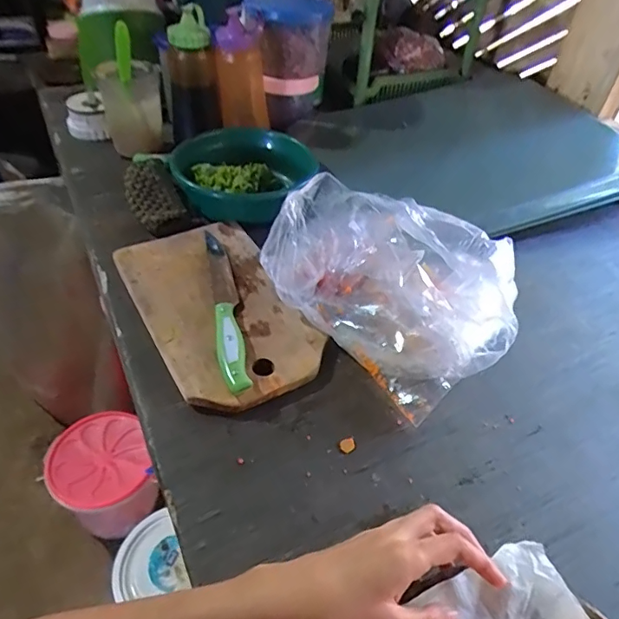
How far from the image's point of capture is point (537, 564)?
33.7cm

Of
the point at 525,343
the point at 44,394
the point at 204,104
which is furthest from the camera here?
the point at 44,394

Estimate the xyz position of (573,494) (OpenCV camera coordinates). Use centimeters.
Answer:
(22.1, 15.5, 41.4)

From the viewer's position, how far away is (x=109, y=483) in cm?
119.6

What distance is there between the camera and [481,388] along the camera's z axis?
486 millimetres

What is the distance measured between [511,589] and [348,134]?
0.71m

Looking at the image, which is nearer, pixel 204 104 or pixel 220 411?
pixel 220 411

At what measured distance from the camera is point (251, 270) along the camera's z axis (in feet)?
1.89

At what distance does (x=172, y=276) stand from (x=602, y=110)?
75.9cm

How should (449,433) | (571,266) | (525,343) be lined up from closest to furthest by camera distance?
(449,433), (525,343), (571,266)

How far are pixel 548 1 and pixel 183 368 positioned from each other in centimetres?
97.2

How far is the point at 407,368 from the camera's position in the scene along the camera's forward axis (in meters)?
0.47

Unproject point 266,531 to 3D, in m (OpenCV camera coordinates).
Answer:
(-0.033, 0.170, 0.380)

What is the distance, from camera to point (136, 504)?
1323 millimetres

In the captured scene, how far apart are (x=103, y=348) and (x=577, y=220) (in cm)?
109.3

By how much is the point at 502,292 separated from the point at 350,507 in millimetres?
242

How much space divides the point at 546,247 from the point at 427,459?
0.38 meters

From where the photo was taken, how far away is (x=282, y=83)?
0.79m

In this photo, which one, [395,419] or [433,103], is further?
[433,103]

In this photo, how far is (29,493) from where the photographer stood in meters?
1.43

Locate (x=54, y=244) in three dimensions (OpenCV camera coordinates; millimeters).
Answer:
(-560, -144, 1086)

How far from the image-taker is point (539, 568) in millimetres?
336

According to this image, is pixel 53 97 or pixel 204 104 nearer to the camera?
pixel 204 104
